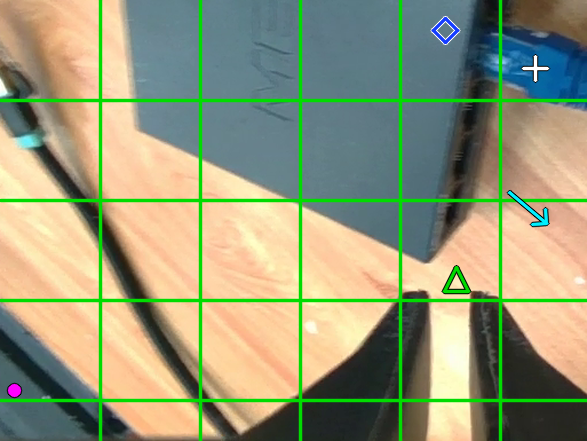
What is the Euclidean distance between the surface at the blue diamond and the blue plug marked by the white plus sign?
around 2.1 centimetres
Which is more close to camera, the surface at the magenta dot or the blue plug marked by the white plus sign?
the blue plug marked by the white plus sign
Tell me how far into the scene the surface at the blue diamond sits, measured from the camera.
around 15.3 centimetres
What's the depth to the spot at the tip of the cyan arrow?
around 19.0 centimetres
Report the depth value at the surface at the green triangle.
around 21.9 centimetres
